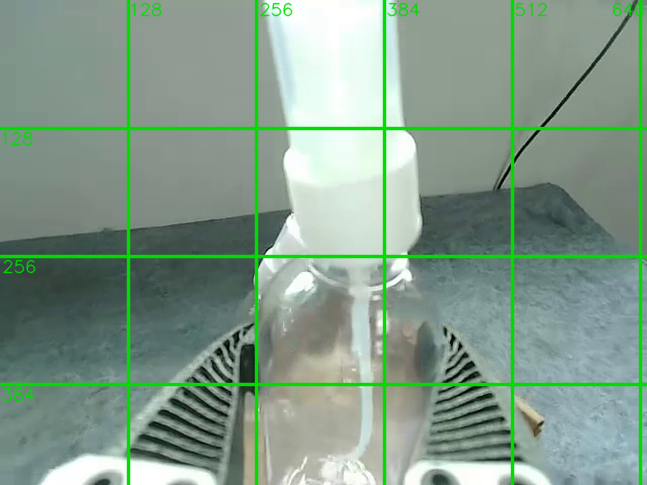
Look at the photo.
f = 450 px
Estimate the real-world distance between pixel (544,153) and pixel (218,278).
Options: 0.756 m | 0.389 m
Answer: 0.389 m
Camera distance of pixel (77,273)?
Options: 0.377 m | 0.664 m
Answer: 0.377 m
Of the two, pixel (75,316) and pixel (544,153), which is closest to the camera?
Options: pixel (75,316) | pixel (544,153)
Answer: pixel (75,316)
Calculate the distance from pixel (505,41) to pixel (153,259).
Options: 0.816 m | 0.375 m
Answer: 0.375 m
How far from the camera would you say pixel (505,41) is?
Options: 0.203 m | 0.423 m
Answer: 0.423 m
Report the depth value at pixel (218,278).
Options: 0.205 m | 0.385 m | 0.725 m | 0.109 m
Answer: 0.385 m
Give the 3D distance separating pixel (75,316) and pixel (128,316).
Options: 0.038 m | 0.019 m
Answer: 0.038 m
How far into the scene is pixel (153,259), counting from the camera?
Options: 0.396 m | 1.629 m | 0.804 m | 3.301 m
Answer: 0.396 m
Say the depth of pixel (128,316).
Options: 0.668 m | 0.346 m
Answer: 0.346 m
